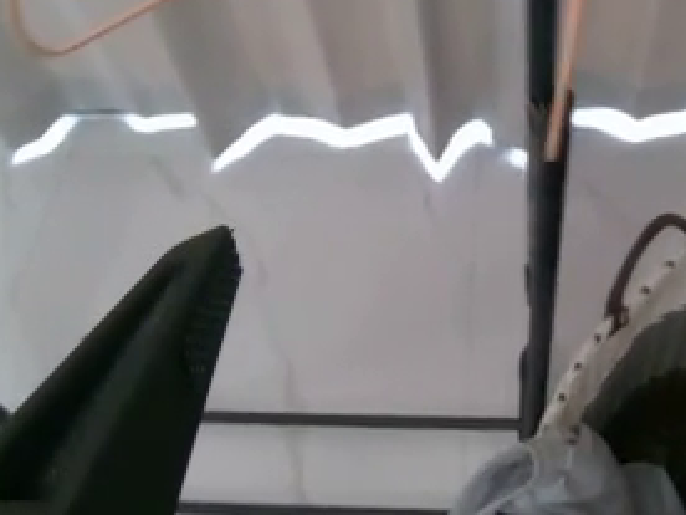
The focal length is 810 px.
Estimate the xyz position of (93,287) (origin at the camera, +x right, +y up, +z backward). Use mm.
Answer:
(-419, -52, -1472)

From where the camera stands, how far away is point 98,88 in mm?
1616

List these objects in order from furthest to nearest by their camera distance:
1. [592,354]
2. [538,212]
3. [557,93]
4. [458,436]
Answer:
[458,436] > [592,354] > [538,212] > [557,93]

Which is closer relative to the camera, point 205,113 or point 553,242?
point 553,242

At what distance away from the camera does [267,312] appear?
1.380m

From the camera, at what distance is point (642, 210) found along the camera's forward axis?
1.351 meters

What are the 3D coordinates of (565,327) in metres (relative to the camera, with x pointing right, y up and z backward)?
(0.356, -0.111, -1.253)

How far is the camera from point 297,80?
1.512 meters

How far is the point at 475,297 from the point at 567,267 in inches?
6.47

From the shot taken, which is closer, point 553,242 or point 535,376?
point 553,242

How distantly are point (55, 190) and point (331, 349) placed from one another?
652mm

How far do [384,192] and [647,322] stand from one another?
69.0cm

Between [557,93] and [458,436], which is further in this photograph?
[458,436]

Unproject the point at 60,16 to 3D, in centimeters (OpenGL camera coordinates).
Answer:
(-47.2, 41.2, -148.1)

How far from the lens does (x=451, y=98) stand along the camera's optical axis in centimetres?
142.1

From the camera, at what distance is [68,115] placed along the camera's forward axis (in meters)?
1.683

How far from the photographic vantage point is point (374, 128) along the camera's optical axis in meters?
1.544

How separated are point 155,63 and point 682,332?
1045mm

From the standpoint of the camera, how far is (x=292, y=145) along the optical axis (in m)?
1.576

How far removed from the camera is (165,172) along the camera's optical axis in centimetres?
159.2

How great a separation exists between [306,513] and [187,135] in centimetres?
79.7

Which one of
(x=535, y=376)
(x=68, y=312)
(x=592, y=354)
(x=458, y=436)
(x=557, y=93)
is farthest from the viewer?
(x=68, y=312)

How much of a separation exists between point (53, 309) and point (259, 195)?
0.396 m
